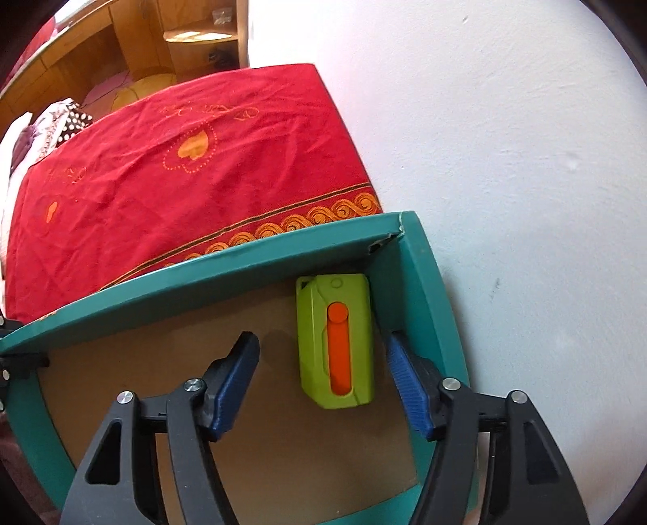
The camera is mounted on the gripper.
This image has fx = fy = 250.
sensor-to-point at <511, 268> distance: 3 inches
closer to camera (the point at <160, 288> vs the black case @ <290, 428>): not in view
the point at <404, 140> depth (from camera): 5 inches
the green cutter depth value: 4 inches
